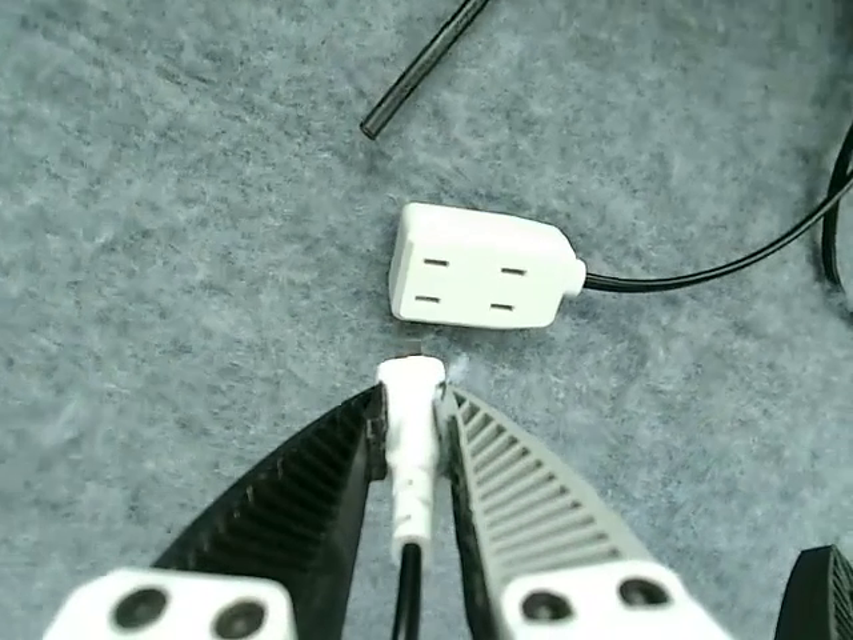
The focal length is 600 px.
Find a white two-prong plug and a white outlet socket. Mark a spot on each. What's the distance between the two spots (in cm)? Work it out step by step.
White two-prong plug: pixel (408, 428), depth: about 12.9 cm
White outlet socket: pixel (483, 267), depth: about 16.6 cm
Difference across the image: about 4.3 cm
Depth difference = 16.6 - 12.9 = 3.7 cm
Distance = sqrt(difference across the image^2 + depth difference^2) = sqrt(4.3^2 + 3.7^2) = 5.7 cm
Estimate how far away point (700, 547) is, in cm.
23.1
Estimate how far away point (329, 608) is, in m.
0.087
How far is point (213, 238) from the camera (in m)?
0.173
